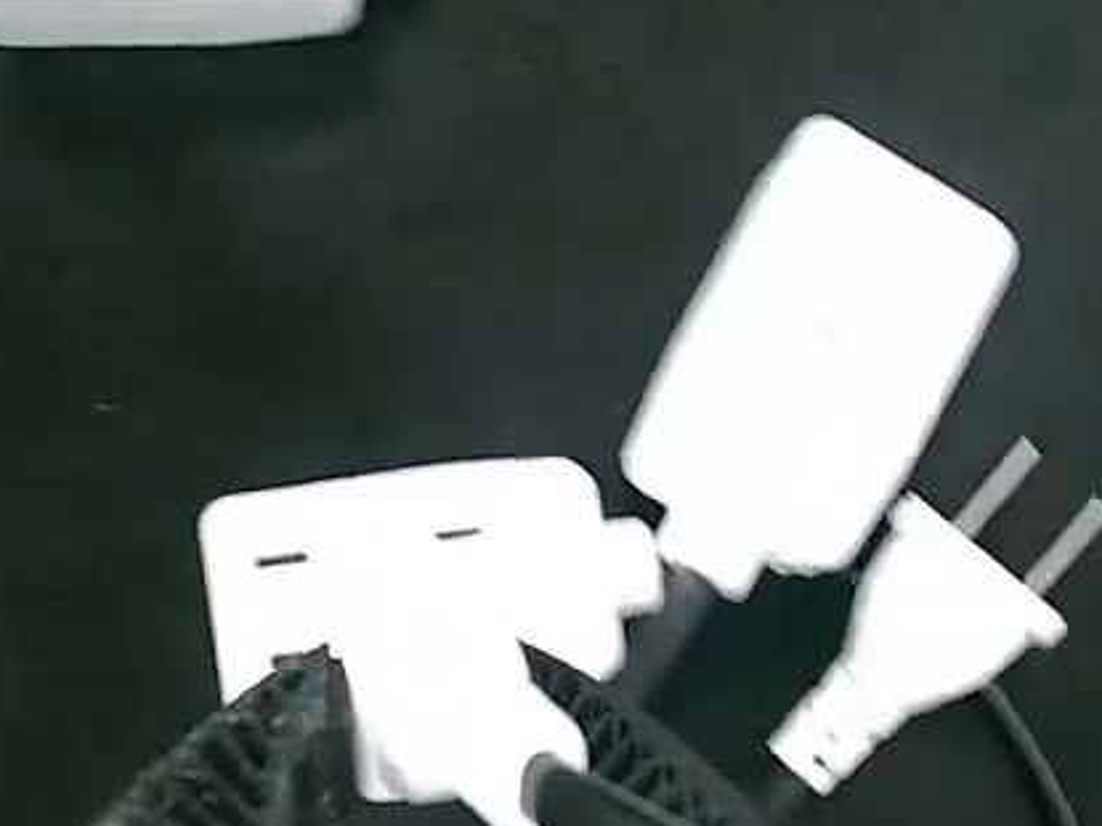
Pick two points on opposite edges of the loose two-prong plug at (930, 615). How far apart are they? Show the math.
Actual span ≈ 2.2 cm
Endpoints: (884, 545), (979, 689)
Span in the image = √((979 − 884)² + (689 − 545)²) = 173 px
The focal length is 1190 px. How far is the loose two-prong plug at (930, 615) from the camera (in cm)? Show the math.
Depth = focal length × actual span ÷ span in the image = 1190 × 2.2 ÷ 173 = 15.1 cm
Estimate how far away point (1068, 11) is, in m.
0.157
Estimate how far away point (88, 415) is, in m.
0.153
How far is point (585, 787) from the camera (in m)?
0.106
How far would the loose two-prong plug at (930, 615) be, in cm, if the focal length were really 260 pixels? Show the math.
Depth = focal length × actual span ÷ span in the image = 260 × 2.2 ÷ 173 = 3.3 cm
